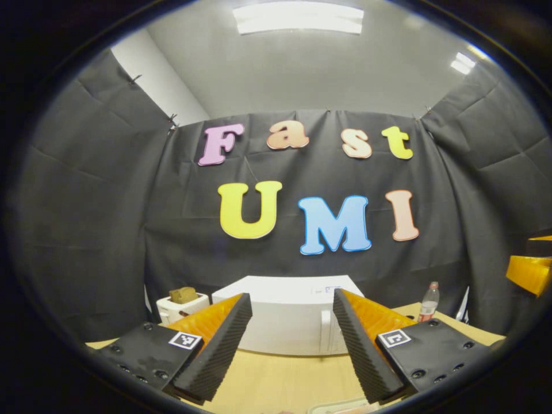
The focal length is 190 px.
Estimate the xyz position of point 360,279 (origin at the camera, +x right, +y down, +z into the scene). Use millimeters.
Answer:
(407, 402, 768)

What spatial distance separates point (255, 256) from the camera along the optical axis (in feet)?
2.846

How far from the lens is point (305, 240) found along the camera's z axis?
34.34 inches

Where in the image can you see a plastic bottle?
(429, 301)

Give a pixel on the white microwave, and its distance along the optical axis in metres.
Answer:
(285, 313), 0.401 metres

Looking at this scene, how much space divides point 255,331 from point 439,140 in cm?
163.3

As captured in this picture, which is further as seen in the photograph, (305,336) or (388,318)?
(305,336)

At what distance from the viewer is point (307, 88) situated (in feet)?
6.583

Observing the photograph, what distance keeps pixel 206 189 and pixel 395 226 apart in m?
1.078

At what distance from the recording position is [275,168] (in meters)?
1.008

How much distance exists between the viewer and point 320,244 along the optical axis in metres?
0.860

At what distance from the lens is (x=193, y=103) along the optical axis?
2.213 meters

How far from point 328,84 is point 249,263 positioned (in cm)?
251.8

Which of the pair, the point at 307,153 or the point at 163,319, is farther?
the point at 307,153

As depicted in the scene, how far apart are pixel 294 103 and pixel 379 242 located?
8.159ft

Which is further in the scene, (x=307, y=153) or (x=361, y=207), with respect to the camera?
(x=307, y=153)

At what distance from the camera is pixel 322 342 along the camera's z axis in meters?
0.360

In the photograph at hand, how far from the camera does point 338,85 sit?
183.1 cm

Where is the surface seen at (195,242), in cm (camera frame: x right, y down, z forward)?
(-43.1, 20.8, 89.3)
